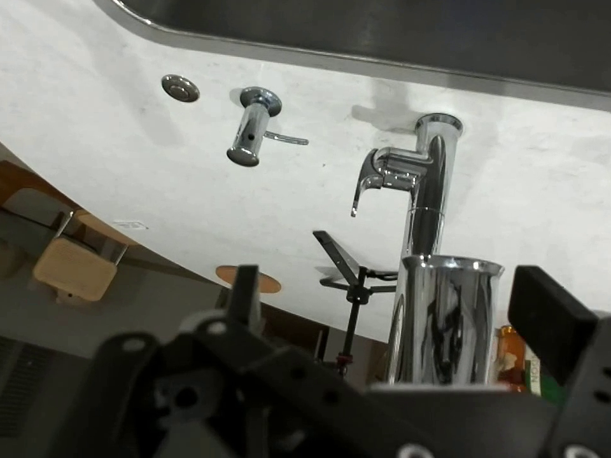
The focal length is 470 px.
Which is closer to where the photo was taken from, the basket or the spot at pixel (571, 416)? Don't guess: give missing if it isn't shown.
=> missing
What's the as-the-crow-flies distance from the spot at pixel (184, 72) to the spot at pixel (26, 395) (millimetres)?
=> My estimate is 6553 mm.
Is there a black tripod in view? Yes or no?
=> yes
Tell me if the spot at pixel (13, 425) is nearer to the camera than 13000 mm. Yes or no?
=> yes
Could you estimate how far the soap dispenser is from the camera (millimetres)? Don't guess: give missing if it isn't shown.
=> The camera is 514 mm from the soap dispenser.
